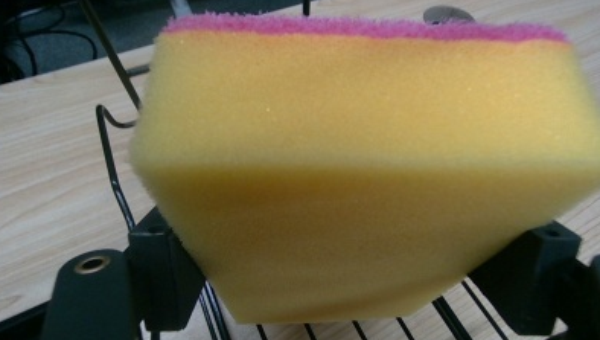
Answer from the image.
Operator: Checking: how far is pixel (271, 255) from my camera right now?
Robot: 6.2 cm or so.
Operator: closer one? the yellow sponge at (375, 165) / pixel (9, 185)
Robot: I'd say the yellow sponge at (375, 165).
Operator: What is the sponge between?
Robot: The sponge is between the two dark gripper fingers.
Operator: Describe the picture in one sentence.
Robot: A yellow sponge with a pink scrubbing layer is seen close up between two dark gripper fingers, with a black wire rack and a light wooden surface behind it.
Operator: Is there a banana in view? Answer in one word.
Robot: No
